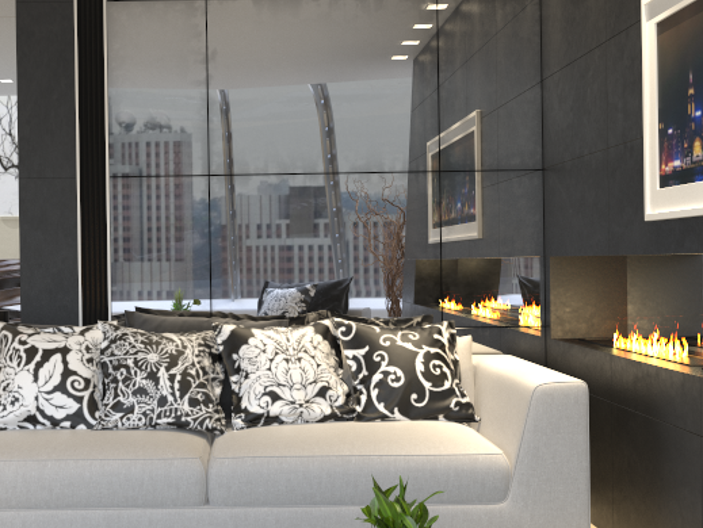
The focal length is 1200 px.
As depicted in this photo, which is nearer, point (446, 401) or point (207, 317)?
point (446, 401)

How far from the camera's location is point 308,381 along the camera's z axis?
5.20 m

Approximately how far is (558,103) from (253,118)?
1462 mm

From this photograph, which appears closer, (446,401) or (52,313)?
(446,401)

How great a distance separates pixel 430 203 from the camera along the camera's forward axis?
6.02 meters

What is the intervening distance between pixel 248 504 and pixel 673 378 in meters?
1.61

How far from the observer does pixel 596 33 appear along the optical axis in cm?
513

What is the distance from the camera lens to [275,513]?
180 inches

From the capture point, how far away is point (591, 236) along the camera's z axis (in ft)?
17.3

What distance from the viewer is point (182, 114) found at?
233 inches

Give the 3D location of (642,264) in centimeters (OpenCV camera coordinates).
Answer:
(135, 0, 577)

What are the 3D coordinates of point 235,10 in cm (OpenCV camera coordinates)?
(-58, -126, 594)

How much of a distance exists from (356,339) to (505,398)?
2.51 ft

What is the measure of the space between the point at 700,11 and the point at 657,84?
17.7 inches

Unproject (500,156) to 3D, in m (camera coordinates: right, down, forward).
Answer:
(0.73, -0.53, 6.05)

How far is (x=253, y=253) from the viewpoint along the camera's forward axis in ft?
19.5

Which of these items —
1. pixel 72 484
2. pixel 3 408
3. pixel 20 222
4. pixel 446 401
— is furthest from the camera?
pixel 20 222

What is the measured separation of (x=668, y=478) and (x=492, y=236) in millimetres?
1958

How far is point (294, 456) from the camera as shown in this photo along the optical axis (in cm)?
460

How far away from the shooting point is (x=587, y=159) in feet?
17.4

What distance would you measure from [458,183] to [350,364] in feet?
3.89

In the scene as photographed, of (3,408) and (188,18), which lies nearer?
(3,408)

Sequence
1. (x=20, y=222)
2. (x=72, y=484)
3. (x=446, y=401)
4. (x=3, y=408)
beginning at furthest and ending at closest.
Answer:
(x=20, y=222), (x=446, y=401), (x=3, y=408), (x=72, y=484)
